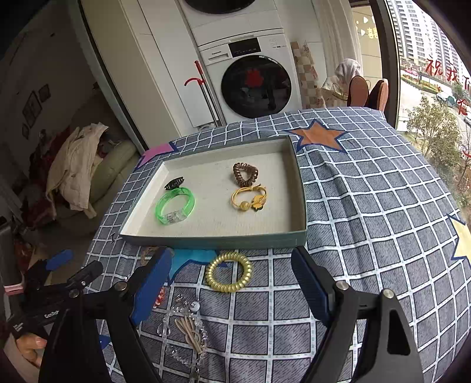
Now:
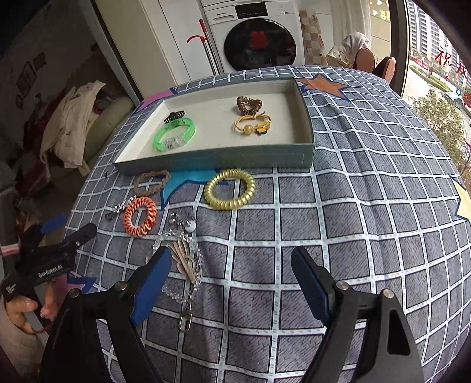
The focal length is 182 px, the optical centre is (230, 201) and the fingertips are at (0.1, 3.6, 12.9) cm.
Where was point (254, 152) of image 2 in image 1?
[251, 239]
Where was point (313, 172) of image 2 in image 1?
[307, 250]
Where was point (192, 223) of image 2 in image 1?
[196, 304]
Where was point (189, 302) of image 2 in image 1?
[196, 367]
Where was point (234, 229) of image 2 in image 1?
[233, 310]
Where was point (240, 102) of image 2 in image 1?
[237, 171]
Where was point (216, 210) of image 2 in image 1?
[217, 292]
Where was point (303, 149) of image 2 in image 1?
[297, 235]
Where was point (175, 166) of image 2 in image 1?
[178, 244]
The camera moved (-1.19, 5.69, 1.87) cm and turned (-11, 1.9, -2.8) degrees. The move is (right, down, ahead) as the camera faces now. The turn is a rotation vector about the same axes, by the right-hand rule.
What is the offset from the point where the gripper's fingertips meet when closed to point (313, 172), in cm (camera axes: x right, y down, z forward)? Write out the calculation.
In image 1: (307, 250)
Lens distortion: too large to triangulate
Depth by eye ≈ 18.6 cm
Right of the camera ≈ 9.3 cm
Down from the camera ≈ -3.2 cm
From the fingertips = (right, down, depth) − fingertips = (9.3, -3.2, 18.6) − (0.1, 3.6, 12.9) = (9.2, -6.8, 5.7) cm
Would closing now pinch that exact spot? no
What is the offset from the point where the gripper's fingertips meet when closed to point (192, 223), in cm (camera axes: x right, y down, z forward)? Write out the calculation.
In image 1: (196, 304)
Lens distortion: too large to triangulate
Depth by eye ≈ 18.0 cm
Right of the camera = (x − centre x) × depth ÷ focal length = (192 − 230) × 18.0 ÷ 182 = -3.8 cm
Down from the camera = (y − centre y) × depth ÷ focal length = (223 − 201) × 18.0 ÷ 182 = 2.2 cm
From the fingertips = (right, down, depth) − fingertips = (-3.8, 2.2, 18.0) − (0.1, 3.6, 12.9) = (-3.9, -1.4, 5.1) cm
Would closing now pinch that exact spot? no
